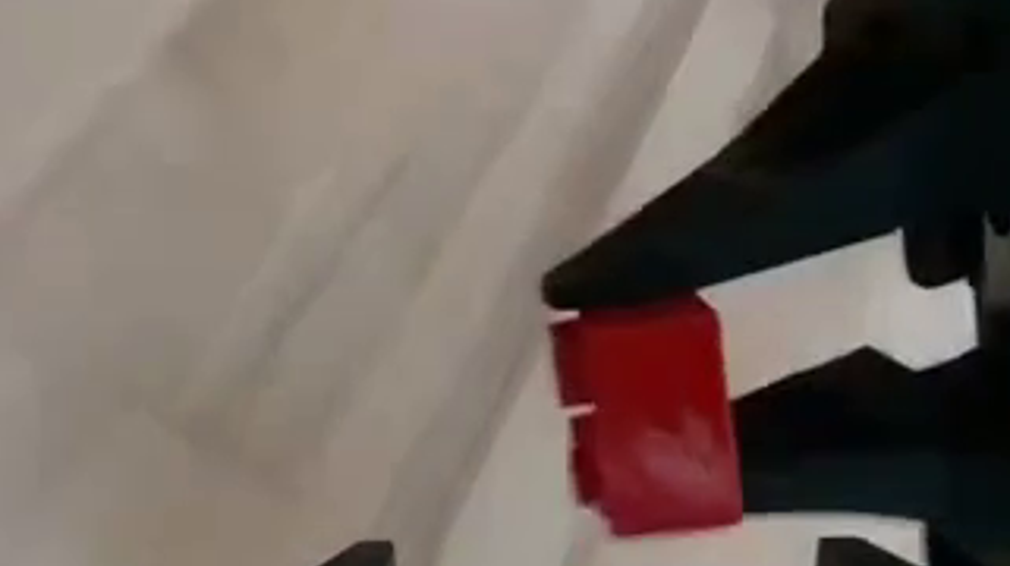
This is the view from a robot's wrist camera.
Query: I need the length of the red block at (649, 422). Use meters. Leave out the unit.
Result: 0.033
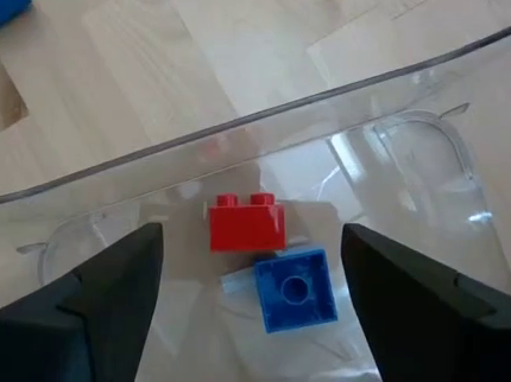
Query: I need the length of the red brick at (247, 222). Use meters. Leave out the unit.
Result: 0.032
